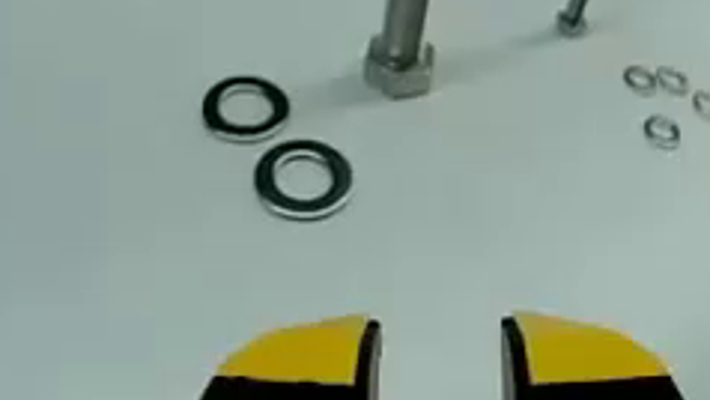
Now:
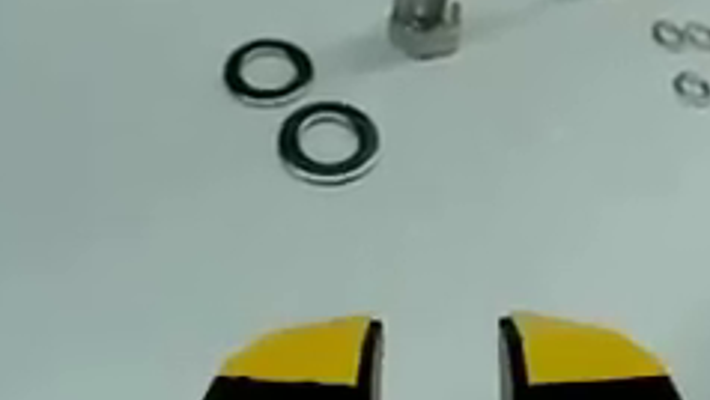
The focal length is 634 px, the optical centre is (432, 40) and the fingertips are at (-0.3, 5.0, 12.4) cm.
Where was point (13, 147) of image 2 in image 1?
out of view
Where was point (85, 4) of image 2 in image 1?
[66, 34]
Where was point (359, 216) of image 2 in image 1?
[333, 249]
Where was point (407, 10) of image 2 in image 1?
[382, 51]
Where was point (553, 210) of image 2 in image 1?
[525, 246]
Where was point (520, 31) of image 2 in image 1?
[494, 73]
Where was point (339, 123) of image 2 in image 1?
[313, 160]
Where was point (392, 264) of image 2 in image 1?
[369, 290]
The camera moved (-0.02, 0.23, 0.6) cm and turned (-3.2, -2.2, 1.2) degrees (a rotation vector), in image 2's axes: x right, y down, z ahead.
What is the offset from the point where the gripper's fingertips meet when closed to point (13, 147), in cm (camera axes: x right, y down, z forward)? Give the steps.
Match in image 1: out of view, so can't triangulate
Depth ≈ 19.9 cm
Right of the camera ≈ -15.9 cm
Down from the camera ≈ 4.0 cm
From the fingertips = (right, down, depth) − fingertips = (-15.9, 4.0, 19.9) − (-0.3, 5.0, 12.4) = (-15.6, -1.0, 7.5) cm
Between the fingers? no
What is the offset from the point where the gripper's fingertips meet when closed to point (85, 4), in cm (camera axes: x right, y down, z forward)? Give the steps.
Match in image 1: (66, 34)
Lens distortion: too large to triangulate
Depth ≈ 26.3 cm
Right of the camera ≈ -16.2 cm
Down from the camera ≈ -1.7 cm
From the fingertips = (right, down, depth) − fingertips = (-16.2, -1.7, 26.3) − (-0.3, 5.0, 12.4) = (-15.9, -6.7, 13.9) cm
Between the fingers? no
